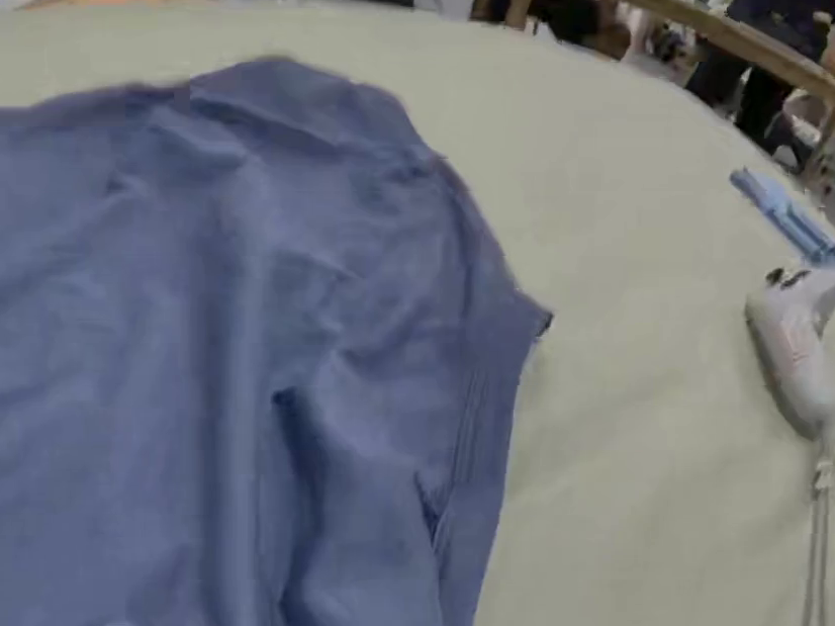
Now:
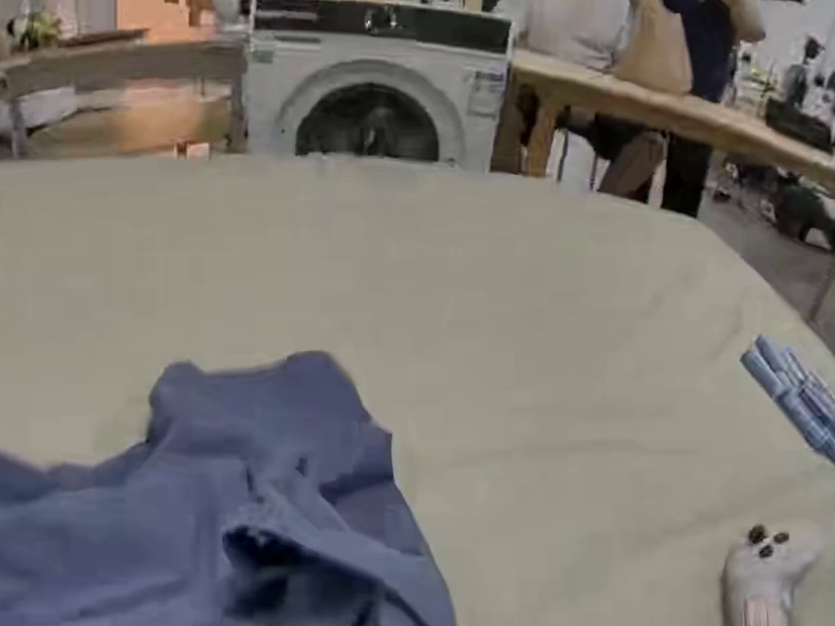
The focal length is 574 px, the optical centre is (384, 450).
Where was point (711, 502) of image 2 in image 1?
[721, 260]
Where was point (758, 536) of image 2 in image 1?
[778, 276]
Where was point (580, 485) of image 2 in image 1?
[594, 221]
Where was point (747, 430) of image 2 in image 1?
[744, 224]
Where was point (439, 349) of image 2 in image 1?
[437, 115]
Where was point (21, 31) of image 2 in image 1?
out of view
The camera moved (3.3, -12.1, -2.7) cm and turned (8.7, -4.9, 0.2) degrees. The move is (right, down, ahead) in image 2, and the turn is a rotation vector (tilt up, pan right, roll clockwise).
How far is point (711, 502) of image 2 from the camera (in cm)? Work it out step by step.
Same point in image 1: (721, 260)
Lens distortion: too large to triangulate
Estimated depth ≈ 37.2 cm
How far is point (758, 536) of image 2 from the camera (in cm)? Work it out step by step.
Same point in image 1: (778, 276)
Lens distortion: too large to triangulate
Estimated depth ≈ 31.4 cm
